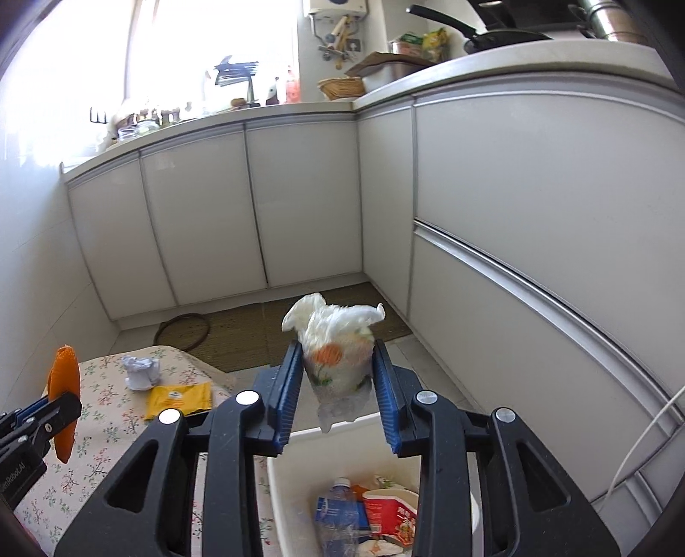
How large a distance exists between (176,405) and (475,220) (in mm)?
613

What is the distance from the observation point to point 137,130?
84.2 cm

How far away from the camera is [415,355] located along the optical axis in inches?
30.73

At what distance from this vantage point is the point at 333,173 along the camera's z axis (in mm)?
905

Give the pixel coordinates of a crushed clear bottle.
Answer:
[338,510]

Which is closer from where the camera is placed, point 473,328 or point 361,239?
point 473,328

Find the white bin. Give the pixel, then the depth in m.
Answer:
(291, 454), 0.307 m

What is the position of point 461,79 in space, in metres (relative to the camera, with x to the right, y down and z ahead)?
(0.227, -0.373, 0.335)

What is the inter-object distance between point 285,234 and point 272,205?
122mm

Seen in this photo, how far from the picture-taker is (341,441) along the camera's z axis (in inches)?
12.95

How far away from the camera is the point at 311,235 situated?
99.1 centimetres

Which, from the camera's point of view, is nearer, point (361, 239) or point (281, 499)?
point (281, 499)

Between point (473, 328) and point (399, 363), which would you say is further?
point (399, 363)

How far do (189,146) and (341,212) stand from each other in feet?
2.039

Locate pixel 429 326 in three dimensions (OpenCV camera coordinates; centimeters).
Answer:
(24.6, 11.5, 67.2)

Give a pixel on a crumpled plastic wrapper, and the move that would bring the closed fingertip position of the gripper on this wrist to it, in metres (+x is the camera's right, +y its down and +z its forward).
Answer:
[338,364], offset (-0.001, -0.004, -0.027)

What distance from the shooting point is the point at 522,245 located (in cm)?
33.7

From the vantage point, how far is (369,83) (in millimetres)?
676

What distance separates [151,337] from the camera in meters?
0.908

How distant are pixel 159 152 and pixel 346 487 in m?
1.086
